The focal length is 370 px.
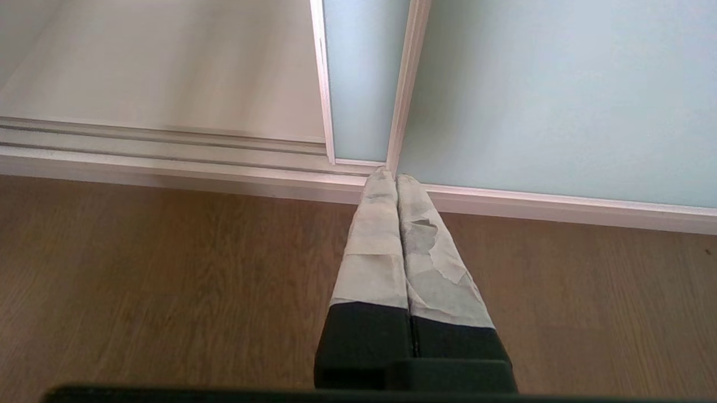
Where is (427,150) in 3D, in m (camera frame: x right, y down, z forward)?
(0.118, -0.086, 0.620)

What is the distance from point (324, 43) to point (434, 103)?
0.556ft

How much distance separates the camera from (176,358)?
0.661 meters

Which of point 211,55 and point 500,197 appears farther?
point 211,55

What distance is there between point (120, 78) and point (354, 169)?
1.943ft

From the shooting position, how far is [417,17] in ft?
1.264

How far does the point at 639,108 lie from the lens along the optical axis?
488 millimetres

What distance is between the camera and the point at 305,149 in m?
0.779

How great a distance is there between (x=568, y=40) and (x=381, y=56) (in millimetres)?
218

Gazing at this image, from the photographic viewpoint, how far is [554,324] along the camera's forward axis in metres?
0.720

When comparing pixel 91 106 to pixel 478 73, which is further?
pixel 91 106

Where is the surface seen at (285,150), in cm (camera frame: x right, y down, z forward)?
(-15.4, -10.7, 77.6)

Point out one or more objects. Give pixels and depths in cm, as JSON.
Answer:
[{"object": "wooden floor", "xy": [166, 281], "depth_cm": 72.1}]

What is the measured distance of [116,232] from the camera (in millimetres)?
763

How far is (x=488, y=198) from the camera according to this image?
0.750 metres

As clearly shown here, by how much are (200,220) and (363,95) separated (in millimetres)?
454

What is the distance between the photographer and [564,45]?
0.407 meters

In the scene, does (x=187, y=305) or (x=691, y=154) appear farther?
(x=187, y=305)
